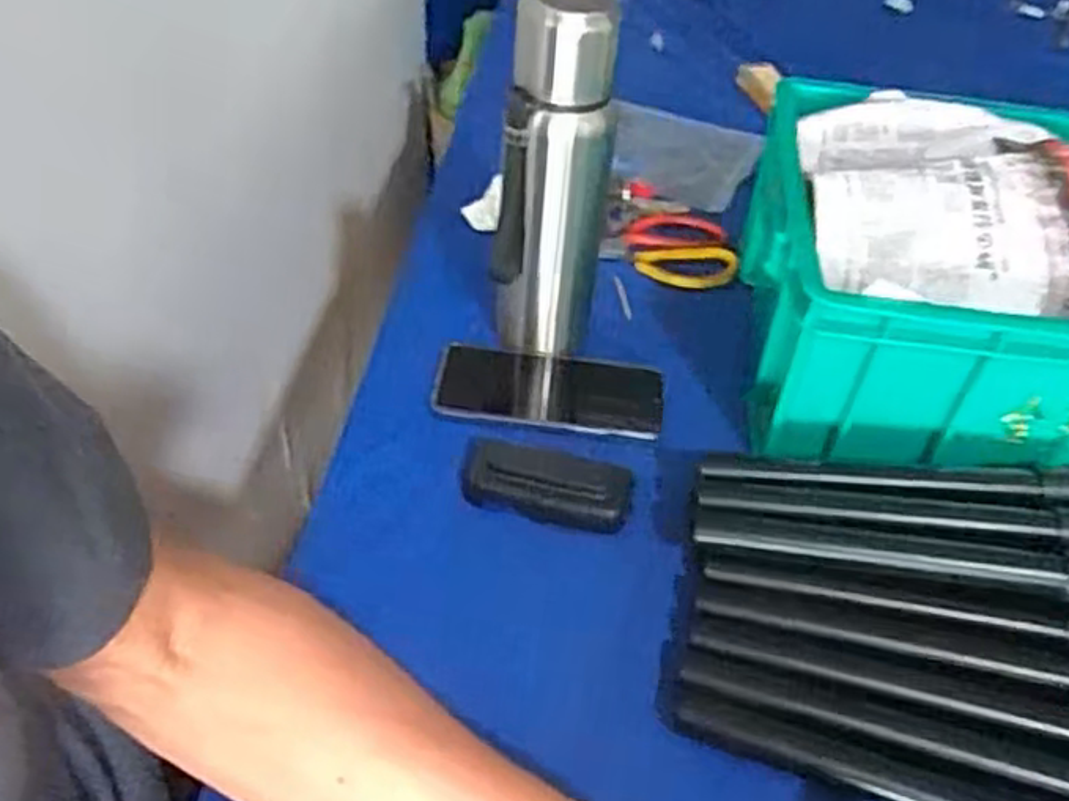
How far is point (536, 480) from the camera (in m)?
0.605
